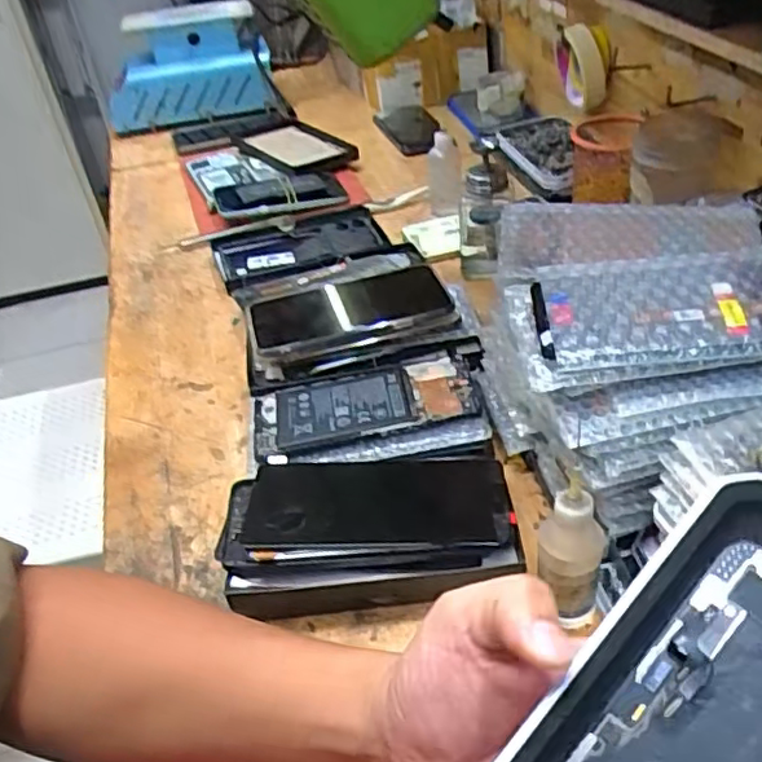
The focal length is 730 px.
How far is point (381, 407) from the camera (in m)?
0.534
